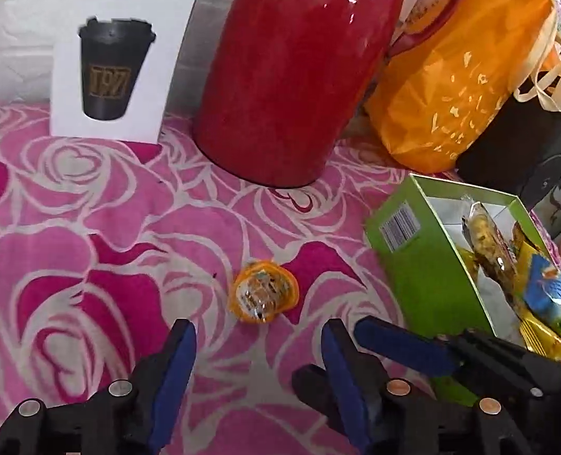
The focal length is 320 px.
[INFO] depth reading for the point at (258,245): 8.5 in
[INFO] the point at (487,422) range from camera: 2.3 in
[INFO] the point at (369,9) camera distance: 7.4 in
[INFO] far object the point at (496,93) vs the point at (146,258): the point at (496,93)
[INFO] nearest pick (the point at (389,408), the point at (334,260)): the point at (389,408)
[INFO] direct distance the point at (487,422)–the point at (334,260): 7.1 in
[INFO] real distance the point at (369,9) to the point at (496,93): 10.7 in
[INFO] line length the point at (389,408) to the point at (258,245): 6.0 in
